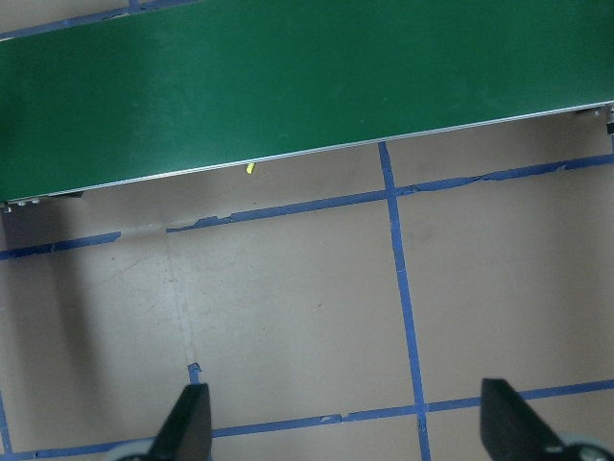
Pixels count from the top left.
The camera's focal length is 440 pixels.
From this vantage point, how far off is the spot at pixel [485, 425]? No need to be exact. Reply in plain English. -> Approximately 141 millimetres.
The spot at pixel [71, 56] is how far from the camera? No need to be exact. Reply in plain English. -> 413 millimetres or so.
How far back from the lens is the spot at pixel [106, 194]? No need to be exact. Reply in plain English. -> That's 494 millimetres.
